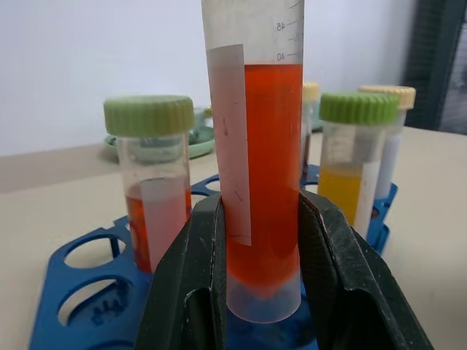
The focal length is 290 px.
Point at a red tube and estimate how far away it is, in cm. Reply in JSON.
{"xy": [263, 168], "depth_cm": 8.0}
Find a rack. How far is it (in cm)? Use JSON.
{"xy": [87, 270], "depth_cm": 13.2}
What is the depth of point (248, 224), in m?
0.09
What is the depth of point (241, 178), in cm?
8.3
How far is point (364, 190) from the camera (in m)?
0.14
